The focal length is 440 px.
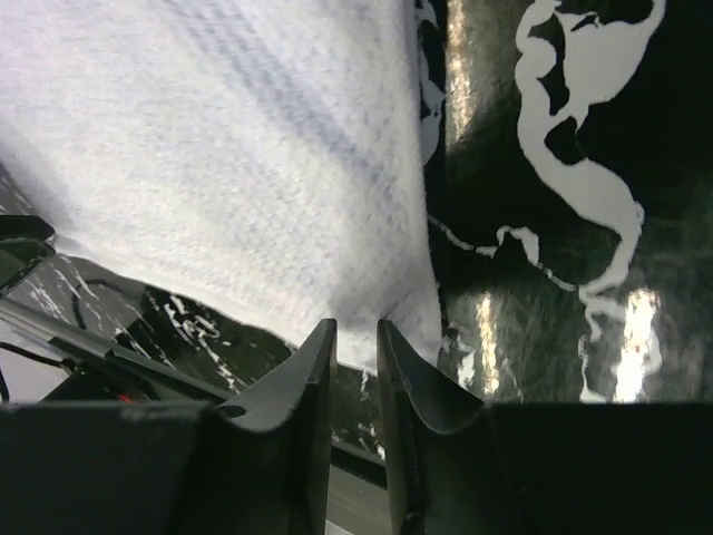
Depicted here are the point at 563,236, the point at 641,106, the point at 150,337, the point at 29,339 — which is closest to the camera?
the point at 641,106

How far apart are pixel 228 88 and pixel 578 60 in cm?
8.8

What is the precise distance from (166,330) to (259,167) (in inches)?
7.82

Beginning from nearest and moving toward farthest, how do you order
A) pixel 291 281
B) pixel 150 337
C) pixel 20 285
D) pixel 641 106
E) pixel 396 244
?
pixel 641 106, pixel 396 244, pixel 291 281, pixel 150 337, pixel 20 285

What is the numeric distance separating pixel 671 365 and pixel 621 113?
0.224 feet

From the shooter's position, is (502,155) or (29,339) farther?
(29,339)

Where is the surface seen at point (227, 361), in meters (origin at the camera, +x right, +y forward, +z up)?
(-0.083, 0.271, -0.056)

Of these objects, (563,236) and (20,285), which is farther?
(20,285)

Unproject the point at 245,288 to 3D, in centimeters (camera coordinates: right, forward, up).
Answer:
(-4.8, 18.4, -0.7)

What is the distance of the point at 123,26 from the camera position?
12.6 cm

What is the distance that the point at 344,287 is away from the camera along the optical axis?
14.8cm

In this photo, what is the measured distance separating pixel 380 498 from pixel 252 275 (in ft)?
0.620

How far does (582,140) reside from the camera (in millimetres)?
88

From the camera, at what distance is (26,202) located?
0.900 feet

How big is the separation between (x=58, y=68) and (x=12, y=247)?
0.105 m

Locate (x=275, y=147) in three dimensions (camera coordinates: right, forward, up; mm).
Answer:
(-25, 126, 36)

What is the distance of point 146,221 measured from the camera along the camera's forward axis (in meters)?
0.190

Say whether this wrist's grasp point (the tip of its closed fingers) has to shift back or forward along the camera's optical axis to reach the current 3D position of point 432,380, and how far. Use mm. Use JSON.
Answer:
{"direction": "back", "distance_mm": 58}

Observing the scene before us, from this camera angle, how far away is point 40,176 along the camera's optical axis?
8.54 inches

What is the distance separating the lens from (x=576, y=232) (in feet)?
0.331

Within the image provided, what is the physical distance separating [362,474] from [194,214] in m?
0.197

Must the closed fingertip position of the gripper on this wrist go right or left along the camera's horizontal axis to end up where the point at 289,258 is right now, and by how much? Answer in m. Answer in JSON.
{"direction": "left", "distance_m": 0.024}

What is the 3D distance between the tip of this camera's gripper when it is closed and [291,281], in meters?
0.033

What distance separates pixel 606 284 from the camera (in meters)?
0.105

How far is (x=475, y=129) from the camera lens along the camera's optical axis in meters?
0.098

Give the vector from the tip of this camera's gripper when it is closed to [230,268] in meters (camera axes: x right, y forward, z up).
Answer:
(-0.052, 0.030, 0.021)
